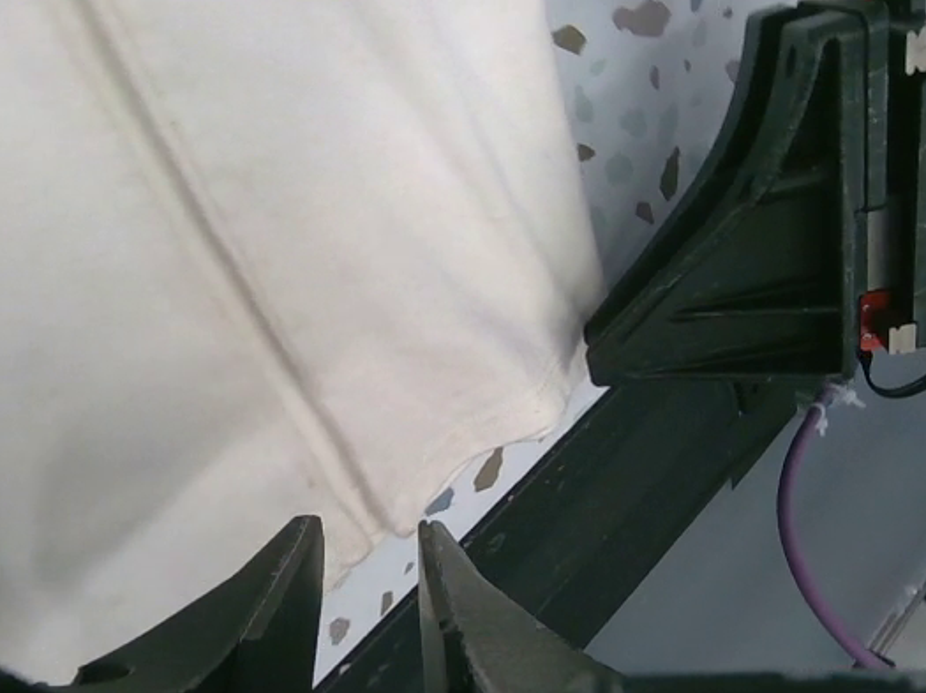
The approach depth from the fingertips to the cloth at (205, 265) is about 65 mm.
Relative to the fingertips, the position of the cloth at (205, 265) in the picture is higher.
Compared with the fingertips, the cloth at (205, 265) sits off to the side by 43 mm to the left.
